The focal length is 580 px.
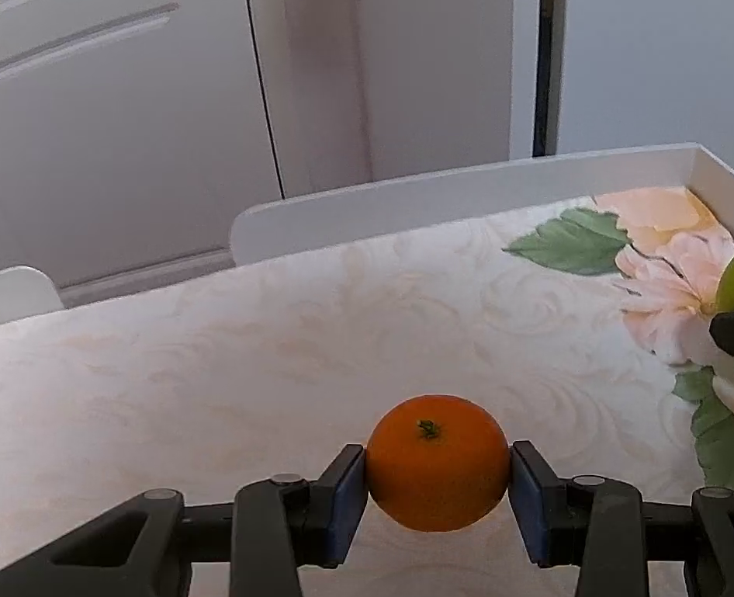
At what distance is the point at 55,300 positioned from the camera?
0.289 m

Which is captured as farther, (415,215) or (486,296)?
(415,215)

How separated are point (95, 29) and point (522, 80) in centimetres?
94.2

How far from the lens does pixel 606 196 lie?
308mm

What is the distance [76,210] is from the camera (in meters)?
1.160

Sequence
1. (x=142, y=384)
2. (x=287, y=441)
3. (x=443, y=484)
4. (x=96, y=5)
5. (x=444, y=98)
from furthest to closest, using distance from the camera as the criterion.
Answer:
1. (x=96, y=5)
2. (x=444, y=98)
3. (x=142, y=384)
4. (x=287, y=441)
5. (x=443, y=484)

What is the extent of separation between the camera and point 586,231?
0.296 metres

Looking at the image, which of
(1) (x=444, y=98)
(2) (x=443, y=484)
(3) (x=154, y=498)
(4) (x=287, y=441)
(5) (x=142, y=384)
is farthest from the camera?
(1) (x=444, y=98)

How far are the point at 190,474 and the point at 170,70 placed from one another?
1010 millimetres

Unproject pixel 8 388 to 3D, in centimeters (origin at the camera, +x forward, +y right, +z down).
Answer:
(25.7, -18.9, 4.3)

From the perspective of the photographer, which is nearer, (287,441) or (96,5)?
(287,441)

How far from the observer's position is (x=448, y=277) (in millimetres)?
282

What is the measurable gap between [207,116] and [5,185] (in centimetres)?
49.0

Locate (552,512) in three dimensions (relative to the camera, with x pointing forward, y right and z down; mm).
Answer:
(98, 34, 40)

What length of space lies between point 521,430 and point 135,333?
190 mm

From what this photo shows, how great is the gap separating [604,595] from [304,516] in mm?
59

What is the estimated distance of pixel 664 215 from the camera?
297mm

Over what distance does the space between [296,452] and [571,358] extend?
0.395 feet

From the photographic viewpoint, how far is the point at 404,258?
0.295 metres

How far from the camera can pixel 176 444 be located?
22.3 centimetres

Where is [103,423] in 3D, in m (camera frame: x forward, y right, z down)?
(0.234, -0.118, 0.053)

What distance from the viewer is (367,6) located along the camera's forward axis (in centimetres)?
82.3

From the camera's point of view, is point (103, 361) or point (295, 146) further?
point (295, 146)
